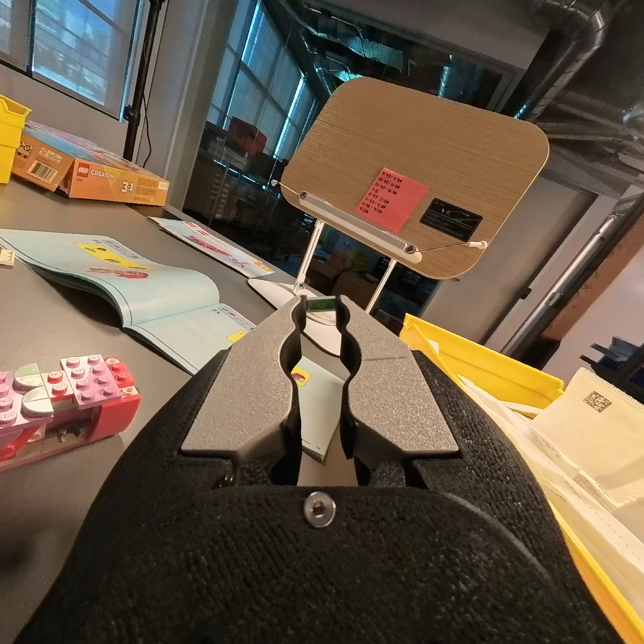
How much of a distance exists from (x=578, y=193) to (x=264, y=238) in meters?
4.13

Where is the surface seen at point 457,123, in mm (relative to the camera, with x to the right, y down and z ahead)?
(190, -279, 380)

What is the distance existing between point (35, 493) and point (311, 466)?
0.14m

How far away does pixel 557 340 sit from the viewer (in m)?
2.31

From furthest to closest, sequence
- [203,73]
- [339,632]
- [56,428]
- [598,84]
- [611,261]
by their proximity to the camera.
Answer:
[203,73]
[598,84]
[611,261]
[56,428]
[339,632]

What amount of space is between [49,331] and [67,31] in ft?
11.92

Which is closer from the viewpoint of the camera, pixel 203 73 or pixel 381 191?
pixel 381 191

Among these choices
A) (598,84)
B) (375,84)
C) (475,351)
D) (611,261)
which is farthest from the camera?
(598,84)

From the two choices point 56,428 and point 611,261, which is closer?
point 56,428

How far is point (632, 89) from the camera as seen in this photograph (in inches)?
90.28

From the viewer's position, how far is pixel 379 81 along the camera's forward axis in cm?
42.8

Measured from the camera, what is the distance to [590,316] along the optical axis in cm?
359.9

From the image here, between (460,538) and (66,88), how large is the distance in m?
3.78

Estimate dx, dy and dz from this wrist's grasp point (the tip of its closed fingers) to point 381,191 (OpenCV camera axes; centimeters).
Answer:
(8.9, -18.1, 24.9)

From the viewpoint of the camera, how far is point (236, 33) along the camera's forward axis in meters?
3.29

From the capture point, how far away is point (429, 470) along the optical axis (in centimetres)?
6.0

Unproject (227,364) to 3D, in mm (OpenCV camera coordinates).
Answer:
(-31, 14, 89)

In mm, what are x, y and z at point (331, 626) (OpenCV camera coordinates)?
(1, 43, 38)

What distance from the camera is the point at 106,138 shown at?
2.73m

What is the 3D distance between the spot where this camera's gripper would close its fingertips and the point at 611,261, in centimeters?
304.4

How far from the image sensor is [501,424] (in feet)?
0.62

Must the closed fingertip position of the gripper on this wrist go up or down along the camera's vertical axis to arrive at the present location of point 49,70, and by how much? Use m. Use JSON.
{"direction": "up", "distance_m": 2.044}

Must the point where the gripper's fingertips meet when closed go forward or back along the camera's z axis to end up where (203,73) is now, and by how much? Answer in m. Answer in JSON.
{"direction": "forward", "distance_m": 2.719}

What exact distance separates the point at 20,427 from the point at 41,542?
0.04 meters

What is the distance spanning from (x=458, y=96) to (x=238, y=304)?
4.44 metres

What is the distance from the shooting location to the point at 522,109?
252.0 cm

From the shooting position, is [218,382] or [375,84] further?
[375,84]
